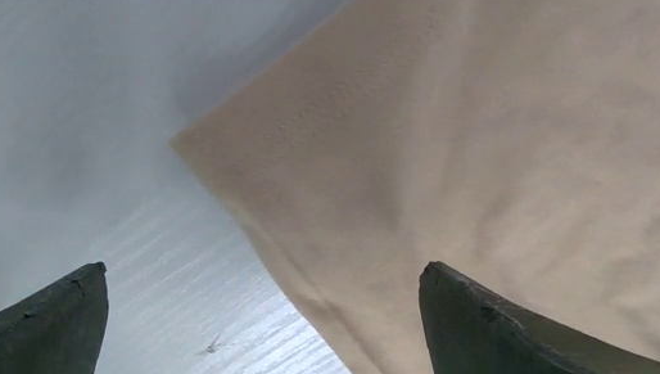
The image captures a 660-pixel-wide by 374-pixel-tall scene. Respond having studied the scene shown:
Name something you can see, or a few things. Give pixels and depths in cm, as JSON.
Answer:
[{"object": "beige hem", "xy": [438, 158], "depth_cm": 17.4}]

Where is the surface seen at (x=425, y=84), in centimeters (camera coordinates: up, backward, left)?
(3.0, -16.9, -2.8)

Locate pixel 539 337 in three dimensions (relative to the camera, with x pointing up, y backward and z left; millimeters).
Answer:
(-26, -97, -35)

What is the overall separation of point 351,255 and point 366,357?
3.8 centimetres

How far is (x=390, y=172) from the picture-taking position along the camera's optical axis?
17.3cm

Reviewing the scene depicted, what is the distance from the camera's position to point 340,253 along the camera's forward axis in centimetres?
17.7

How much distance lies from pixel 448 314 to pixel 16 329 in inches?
3.54

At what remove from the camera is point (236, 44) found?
0.159 m

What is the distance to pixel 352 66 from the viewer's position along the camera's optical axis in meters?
0.165

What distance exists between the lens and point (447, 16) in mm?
165

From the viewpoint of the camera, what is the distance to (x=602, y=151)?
0.180m

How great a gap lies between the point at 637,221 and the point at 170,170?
0.149 m

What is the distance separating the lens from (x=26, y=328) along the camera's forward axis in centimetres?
9.3

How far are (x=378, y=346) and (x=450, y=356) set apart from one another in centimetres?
6.2

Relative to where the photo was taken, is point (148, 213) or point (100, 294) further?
point (148, 213)

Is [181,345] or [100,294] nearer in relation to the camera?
[100,294]

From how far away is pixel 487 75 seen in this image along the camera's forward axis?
0.559 ft

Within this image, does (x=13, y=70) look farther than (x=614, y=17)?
No
